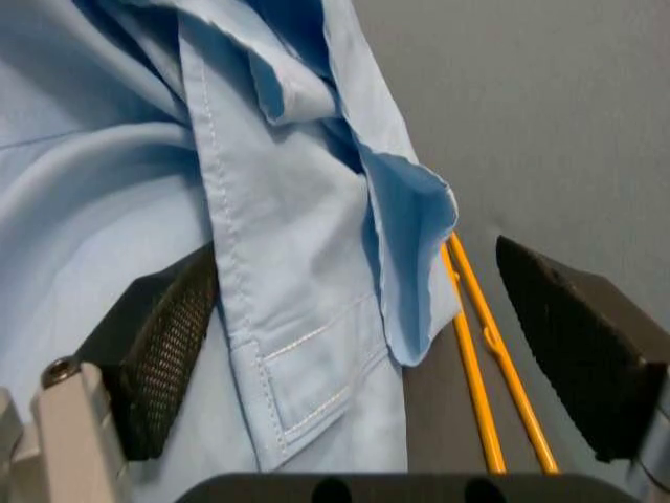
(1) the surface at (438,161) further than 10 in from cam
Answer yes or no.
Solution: yes
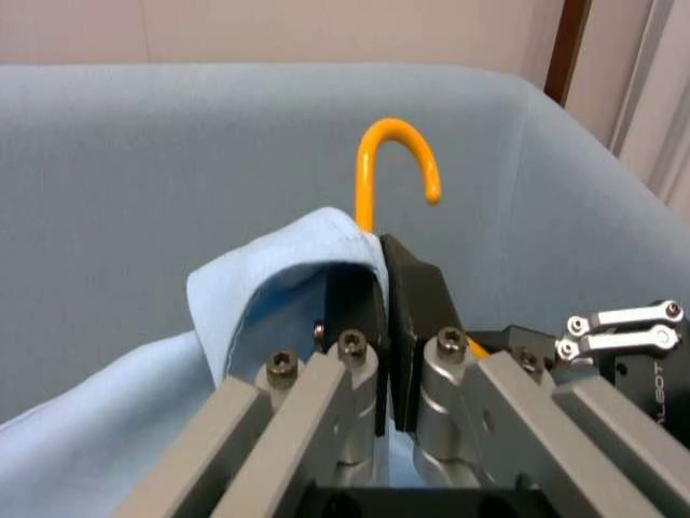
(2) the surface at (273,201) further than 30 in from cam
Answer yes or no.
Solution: no
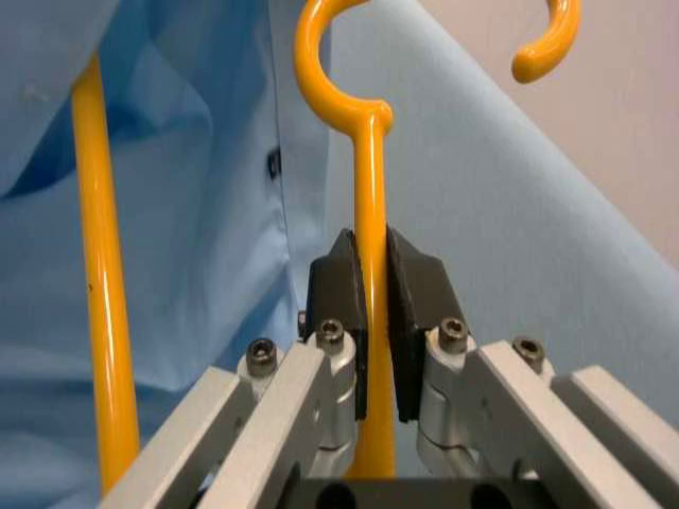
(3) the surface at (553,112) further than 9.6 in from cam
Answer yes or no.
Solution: yes
